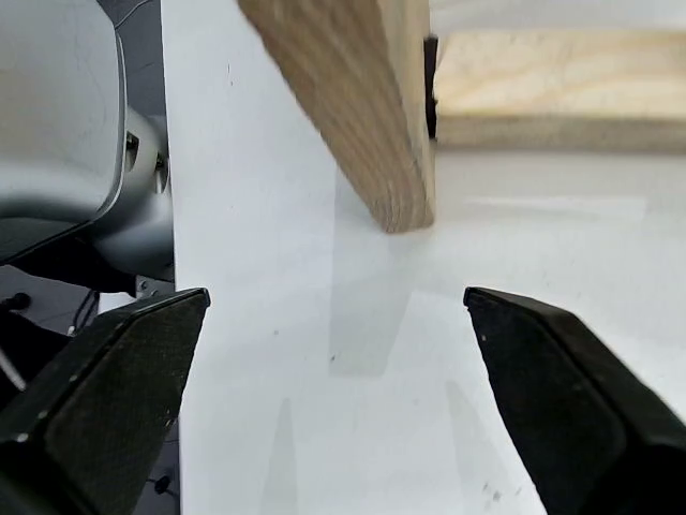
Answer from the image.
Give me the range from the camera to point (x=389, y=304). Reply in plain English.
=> 15.4 centimeters from the camera.
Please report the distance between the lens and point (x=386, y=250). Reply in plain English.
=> It's roughly 16.0 centimeters from the lens.
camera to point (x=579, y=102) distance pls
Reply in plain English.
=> Around 12.0 centimeters.
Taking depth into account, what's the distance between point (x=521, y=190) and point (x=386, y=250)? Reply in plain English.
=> About 6.4 centimeters, straight-line.
